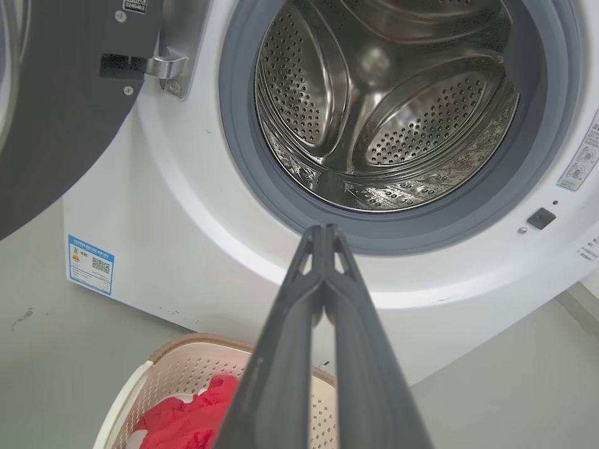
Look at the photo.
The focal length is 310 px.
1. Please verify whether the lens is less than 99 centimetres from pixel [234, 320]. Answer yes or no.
Yes
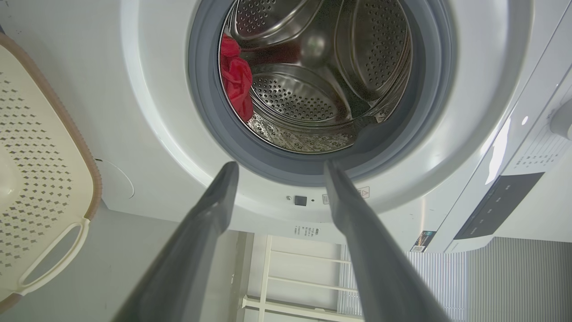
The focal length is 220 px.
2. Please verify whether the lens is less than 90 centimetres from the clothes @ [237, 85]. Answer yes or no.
Yes
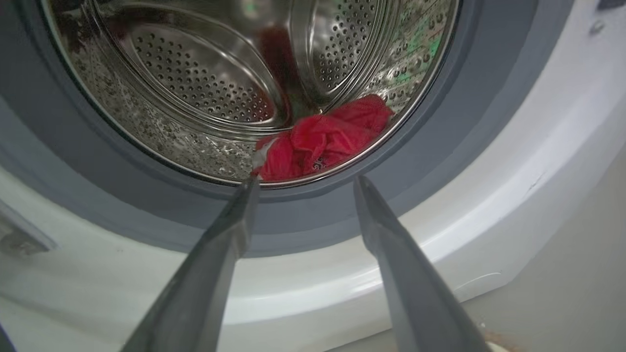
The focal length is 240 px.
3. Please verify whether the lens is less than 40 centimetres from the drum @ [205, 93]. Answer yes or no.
No
